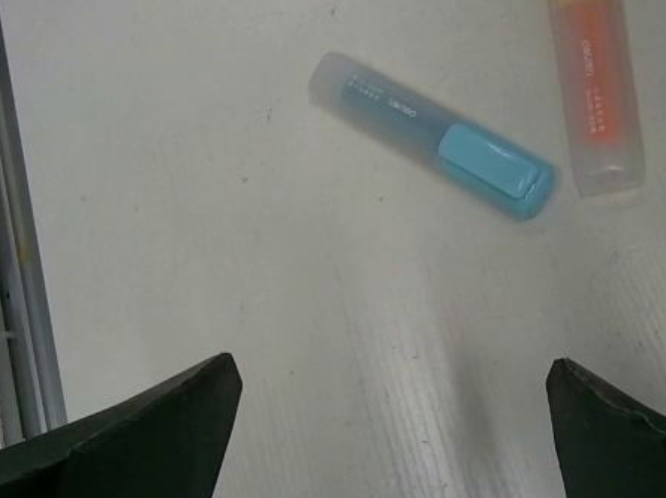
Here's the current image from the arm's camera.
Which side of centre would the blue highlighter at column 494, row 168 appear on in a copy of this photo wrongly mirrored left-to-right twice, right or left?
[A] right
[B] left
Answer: [A]
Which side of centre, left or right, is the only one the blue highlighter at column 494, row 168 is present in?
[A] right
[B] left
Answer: [A]
